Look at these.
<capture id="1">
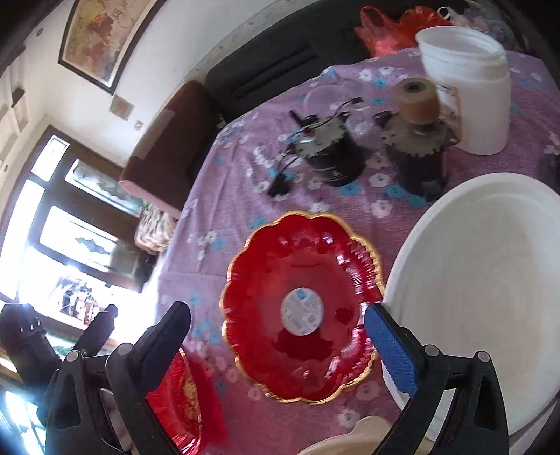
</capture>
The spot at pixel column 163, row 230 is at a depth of 65.3 in.
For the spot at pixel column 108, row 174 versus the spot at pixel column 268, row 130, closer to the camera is the spot at pixel column 268, row 130.
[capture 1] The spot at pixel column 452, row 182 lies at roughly 5.3 in from the camera.
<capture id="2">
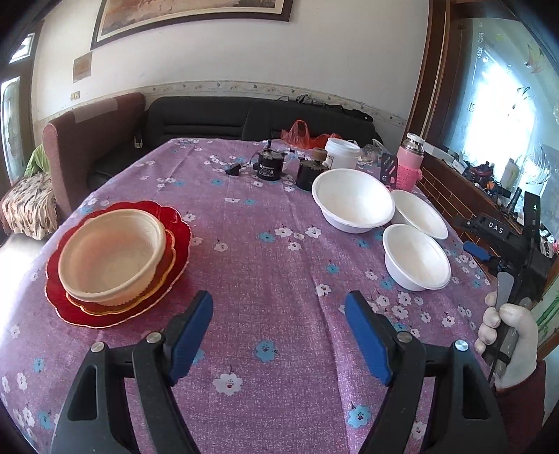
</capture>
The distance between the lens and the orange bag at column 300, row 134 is 43.2 in.
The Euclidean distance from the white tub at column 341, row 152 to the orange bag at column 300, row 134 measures 29.6 in.
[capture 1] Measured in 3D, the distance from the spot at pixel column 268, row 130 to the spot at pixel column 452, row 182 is 12.5 in.
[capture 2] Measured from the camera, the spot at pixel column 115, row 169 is 38.6 in away.
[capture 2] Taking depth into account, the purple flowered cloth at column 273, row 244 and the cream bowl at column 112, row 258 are 9.1 in apart.
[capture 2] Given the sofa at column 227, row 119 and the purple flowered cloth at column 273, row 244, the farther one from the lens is the sofa.
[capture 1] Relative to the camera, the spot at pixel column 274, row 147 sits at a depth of 12.8 in.
